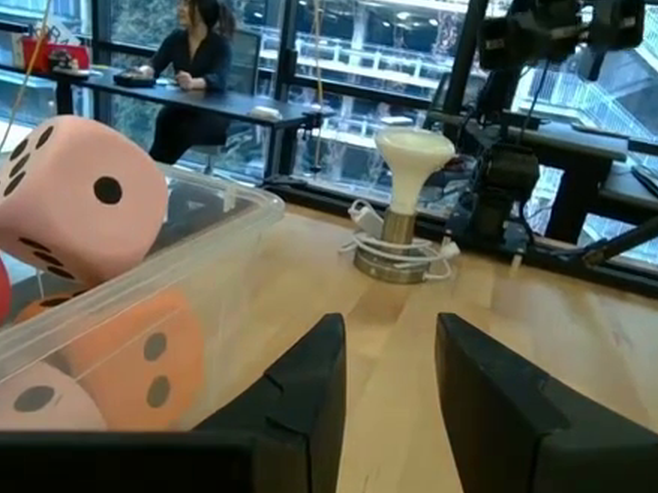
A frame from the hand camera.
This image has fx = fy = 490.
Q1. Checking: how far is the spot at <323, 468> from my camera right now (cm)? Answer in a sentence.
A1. The camera sees the spot at <323, 468> at a depth of 7.3 centimeters.

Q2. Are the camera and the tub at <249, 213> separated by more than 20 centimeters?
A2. Yep

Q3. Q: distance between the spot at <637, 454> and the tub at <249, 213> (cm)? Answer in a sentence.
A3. A string stretched from the spot at <637, 454> to the tub at <249, 213> would measure 27.6 centimeters.

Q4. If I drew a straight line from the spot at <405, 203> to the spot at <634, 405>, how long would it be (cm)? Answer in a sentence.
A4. The spot at <634, 405> lies at a distance from the spot at <405, 203> of about 31.2 centimeters.

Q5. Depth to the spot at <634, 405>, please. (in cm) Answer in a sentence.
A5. The spot at <634, 405> appears at a camera distance of 39.9 centimeters.

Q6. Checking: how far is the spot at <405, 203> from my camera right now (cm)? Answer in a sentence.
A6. In camera coordinates, the spot at <405, 203> has a depth of 58.5 centimeters.

